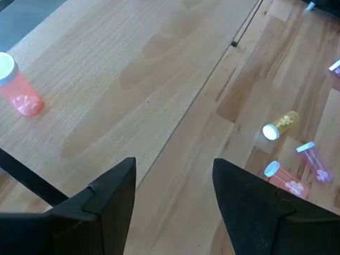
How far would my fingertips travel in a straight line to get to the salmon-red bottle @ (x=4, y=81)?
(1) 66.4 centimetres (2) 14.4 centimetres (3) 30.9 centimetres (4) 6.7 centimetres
(2)
